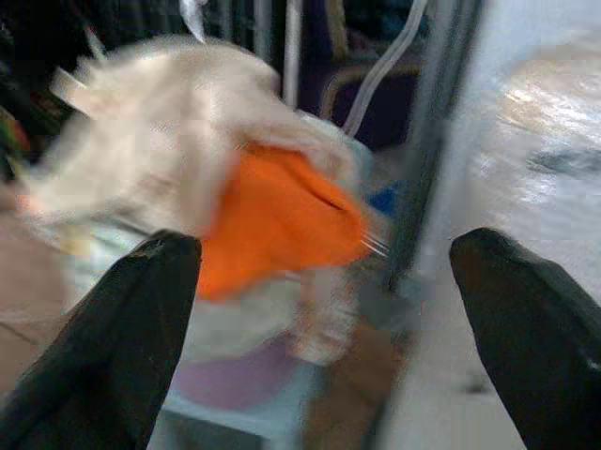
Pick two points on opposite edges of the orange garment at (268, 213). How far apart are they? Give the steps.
Actual size ≈ 11.1 cm
Edges: (248, 145), (285, 270)
Size in pixels = sqrt((285 - 248)^2 + (270 - 145)^2) = 130 px
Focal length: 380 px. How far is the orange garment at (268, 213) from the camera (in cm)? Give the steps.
Distance = focal length * actual size / size in pixels = 380 * 11.1 / 130 = 32.4 cm
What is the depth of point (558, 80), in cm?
27.3
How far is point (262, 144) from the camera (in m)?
0.328
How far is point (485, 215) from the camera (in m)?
0.334
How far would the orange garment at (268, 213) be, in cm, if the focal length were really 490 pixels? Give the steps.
Distance = focal length * actual size / size in pixels = 490 * 11.1 / 130 = 41.8 cm
